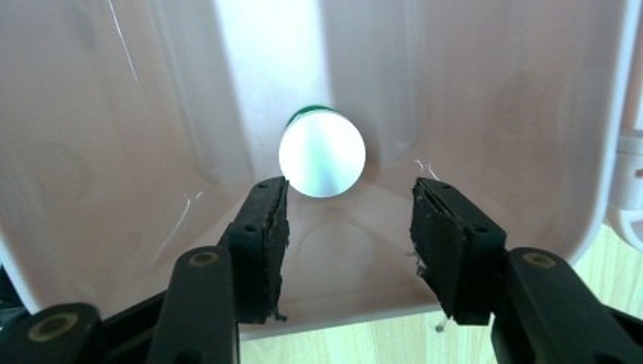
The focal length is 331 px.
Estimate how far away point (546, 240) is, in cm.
10.1
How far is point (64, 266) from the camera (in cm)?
9.8
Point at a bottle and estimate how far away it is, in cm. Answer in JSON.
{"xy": [322, 155], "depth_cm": 15.1}
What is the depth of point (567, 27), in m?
0.088
